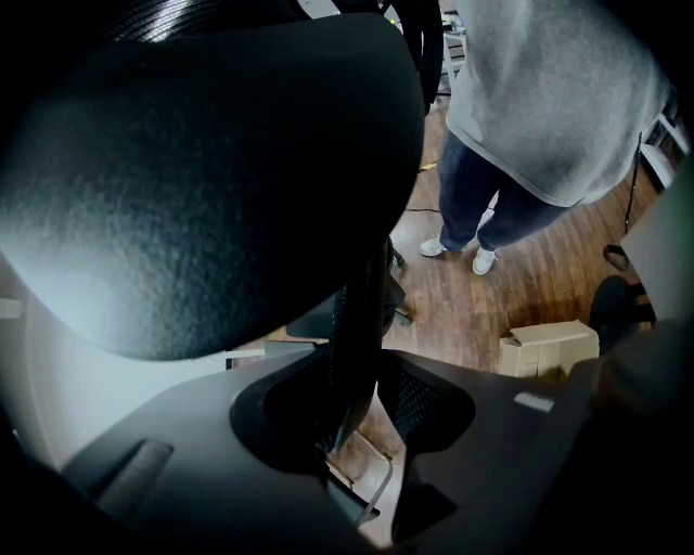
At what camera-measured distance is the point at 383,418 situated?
0.76m

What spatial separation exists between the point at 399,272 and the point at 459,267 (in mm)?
341

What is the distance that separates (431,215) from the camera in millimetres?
945

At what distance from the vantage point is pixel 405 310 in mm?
891

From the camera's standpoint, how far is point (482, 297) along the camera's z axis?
69.7 cm

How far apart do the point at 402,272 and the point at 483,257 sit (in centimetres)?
44.8

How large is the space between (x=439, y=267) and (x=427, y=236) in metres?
0.20

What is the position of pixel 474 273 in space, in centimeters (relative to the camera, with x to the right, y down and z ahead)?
(66.8, -0.7, 74.5)

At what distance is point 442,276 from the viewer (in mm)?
828

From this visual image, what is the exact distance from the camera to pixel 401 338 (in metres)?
0.86

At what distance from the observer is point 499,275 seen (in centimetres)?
67.1

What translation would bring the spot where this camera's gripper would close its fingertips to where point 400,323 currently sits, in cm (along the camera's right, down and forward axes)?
(27.8, 21.5, 74.7)

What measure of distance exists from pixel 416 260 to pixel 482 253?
0.36 metres

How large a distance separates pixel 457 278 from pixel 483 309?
213 millimetres

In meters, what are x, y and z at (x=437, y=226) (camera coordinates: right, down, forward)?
(0.545, -0.301, 0.910)

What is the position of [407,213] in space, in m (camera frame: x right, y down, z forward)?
(0.397, -0.421, 1.036)

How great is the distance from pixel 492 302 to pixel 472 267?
0.709 ft

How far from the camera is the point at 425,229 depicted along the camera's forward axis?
0.94 meters

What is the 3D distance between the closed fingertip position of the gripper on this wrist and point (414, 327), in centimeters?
84.3

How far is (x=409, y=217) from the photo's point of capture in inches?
40.16
